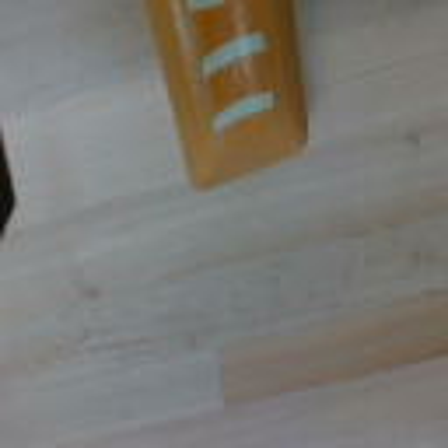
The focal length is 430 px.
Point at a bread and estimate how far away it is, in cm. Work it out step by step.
Pixel: (232, 85)
Opposite edges: (169, 96), (299, 70)
Size in the image = √((299 − 169)² + (96 − 70)²) = 133 px
Actual size ≈ 4.5 cm
Depth = focal length × actual size ÷ size in the image = 430 × 4.5 ÷ 133 = 14.5 cm
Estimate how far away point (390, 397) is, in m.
0.24
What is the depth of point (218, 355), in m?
0.22
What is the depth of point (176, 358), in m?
0.22
